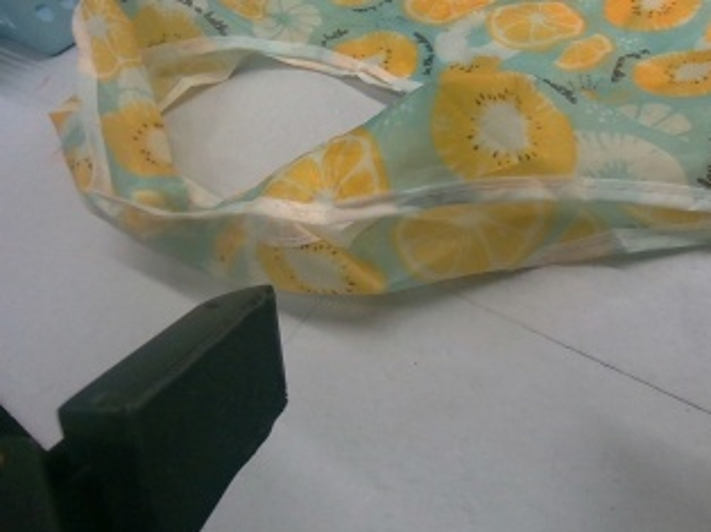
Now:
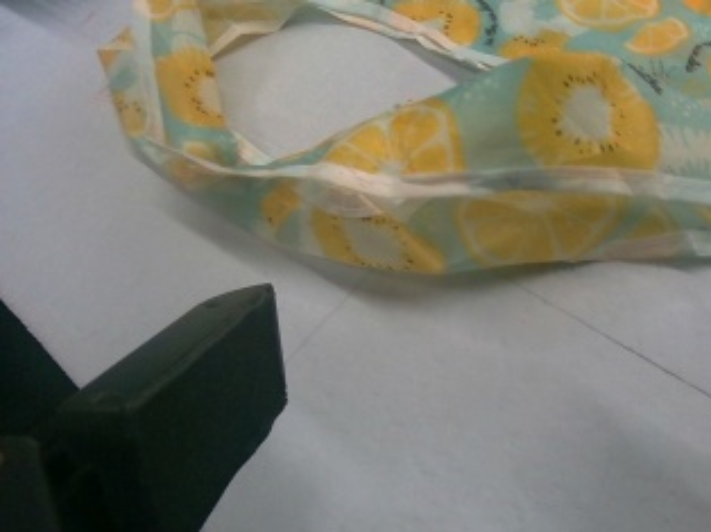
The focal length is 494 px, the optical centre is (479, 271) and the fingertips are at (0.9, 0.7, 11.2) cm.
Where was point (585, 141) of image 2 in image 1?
[503, 153]
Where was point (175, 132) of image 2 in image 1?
[123, 183]
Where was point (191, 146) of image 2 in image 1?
[140, 195]
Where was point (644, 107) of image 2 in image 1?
[559, 117]
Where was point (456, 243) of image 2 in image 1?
[395, 262]
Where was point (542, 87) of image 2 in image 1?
[454, 107]
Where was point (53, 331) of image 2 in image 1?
[10, 388]
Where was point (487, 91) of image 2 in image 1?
[403, 116]
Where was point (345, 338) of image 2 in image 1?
[298, 365]
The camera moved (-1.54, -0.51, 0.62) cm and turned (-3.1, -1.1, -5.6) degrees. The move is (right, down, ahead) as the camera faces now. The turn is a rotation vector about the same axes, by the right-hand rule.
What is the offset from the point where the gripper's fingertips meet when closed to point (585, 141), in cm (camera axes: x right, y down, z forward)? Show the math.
In image 1: (503, 153)
Lens distortion: small
Without the rotation = (503, 153) rotated by (3.1, 1.1, 5.6) degrees = (526, 128)
Shift in x = 526 − 585 = -59 px
Pixels from centre = 526 − 479 = 47 px
Depth = (focal length × move right − pixels from centre × move ahead) / shift = (494 × (-1.54) − 47 × 0.62) / (-59) = (-760.76 − 29.14) / (-59) = -789.9 / (-59) = 13.4 cm
Right of the camera = (x − centre x) × depth / focal length = (585 − 479) × 13.4 / 494 = 2.9 cm
Down from the camera = (y − centre y) × depth / focal length = (141 − 271) × 13.4 / 494 = -3.5 cm
Offset = (right, down, depth) − fingertips = (2.9, -3.5, 13.4) − (0.9, 0.7, 11.2) = (2.0, -4.2, 2.2) cm
Would closing now pinch that exact spot? no
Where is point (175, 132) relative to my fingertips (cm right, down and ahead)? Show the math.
In image 1: (123, 183)
Lens distortion: small
Without the rotation = (123, 183) rotated by (3.1, 1.1, 5.6) degrees = (144, 123)
Shift in x = 144 − 175 = -31 px
Pixels from centre = 144 − 479 = -335 px
Depth = (focal length × move right − pixels from centre × move ahead) / shift = (494 × (-1.54) − (-335) × 0.62) / (-31) = (-760.76 − (-207.7)) / (-31) = -553.06 / (-31) = 17.8 cm
Right of the camera = (x − centre x) × depth / focal length = (175 − 479) × 17.8 / 494 = -11.0 cm
Down from the camera = (y − centre y) × depth / focal length = (132 − 271) × 17.8 / 494 = -5.0 cm
Offset = (right, down, depth) − fingertips = (-11.0, -5.0, 17.8) − (0.9, 0.7, 11.2) = (-11.9, -5.7, 6.6) cm
Would closing now pinch that exact spot? no
